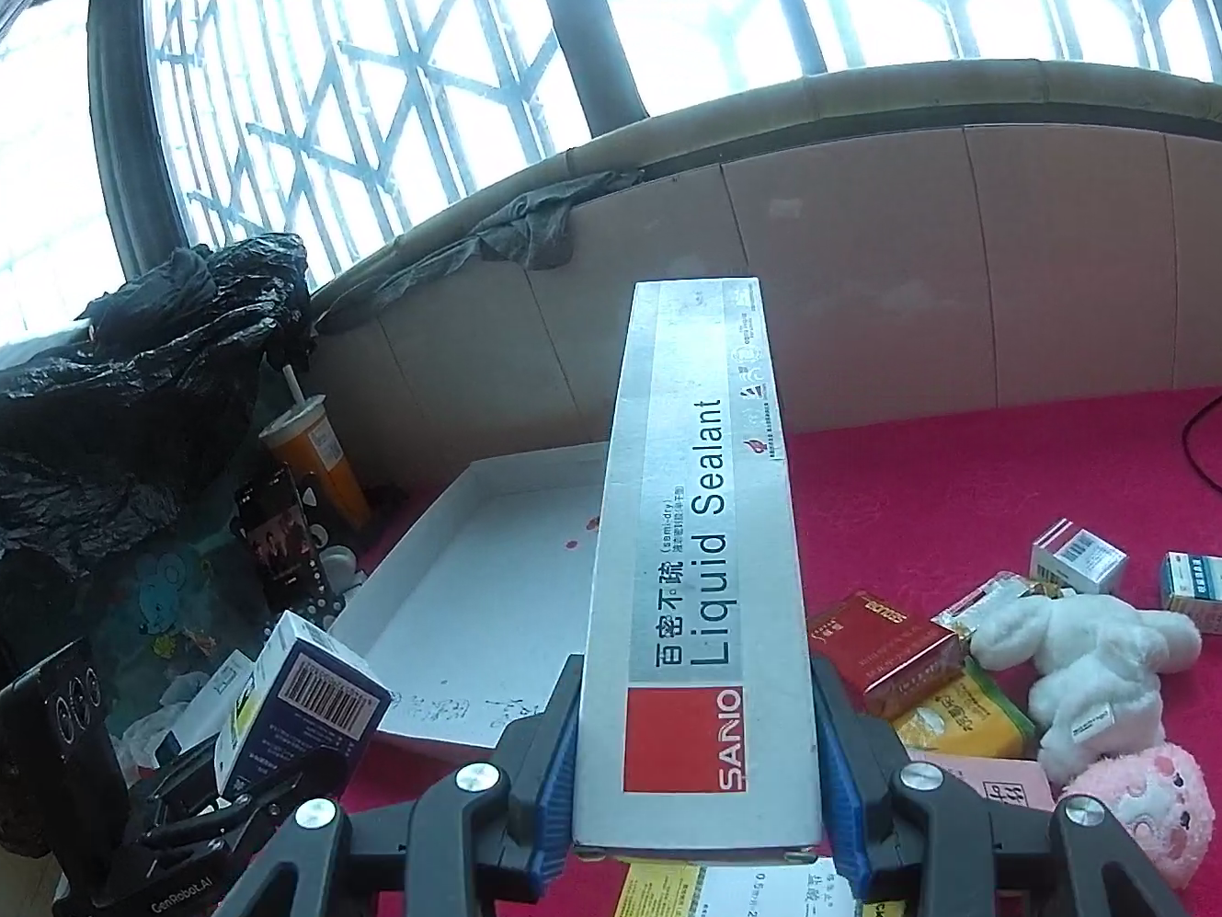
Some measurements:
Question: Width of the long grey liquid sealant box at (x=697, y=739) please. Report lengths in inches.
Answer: 1.7 inches

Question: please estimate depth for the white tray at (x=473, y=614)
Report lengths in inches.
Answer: 16.0 inches

